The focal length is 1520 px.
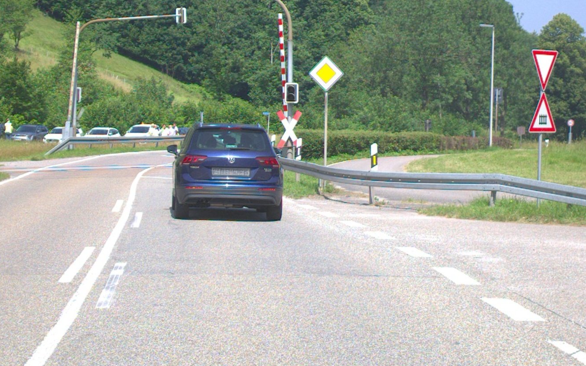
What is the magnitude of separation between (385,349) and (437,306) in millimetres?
2625

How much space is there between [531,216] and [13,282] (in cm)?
1361

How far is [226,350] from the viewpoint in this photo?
10656mm

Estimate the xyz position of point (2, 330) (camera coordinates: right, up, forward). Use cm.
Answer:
(-221, -112, 1158)

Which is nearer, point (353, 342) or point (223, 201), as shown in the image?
point (353, 342)

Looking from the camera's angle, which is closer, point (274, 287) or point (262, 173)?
point (274, 287)

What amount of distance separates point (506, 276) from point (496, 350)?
597 centimetres

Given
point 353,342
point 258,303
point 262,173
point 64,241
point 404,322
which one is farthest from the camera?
point 262,173

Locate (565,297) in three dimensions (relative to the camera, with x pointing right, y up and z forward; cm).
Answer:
(262, -109, 1464)

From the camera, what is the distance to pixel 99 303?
13.3 m

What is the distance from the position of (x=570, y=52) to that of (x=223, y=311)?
16.4m

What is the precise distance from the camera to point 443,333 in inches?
461

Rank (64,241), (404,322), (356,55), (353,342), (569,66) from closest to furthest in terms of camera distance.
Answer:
(353,342), (404,322), (64,241), (569,66), (356,55)

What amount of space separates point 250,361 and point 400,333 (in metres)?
1.97

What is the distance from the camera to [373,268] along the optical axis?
16826mm

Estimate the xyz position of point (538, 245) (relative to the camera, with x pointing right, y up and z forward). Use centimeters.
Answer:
(339, -85, 2102)

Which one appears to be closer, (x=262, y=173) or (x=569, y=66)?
(x=262, y=173)

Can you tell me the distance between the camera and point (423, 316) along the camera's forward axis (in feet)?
41.6

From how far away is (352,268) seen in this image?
1701cm

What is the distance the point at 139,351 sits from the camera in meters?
10.5

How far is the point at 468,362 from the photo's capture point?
10275mm

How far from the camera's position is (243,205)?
2432cm

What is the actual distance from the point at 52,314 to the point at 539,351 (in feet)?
13.3
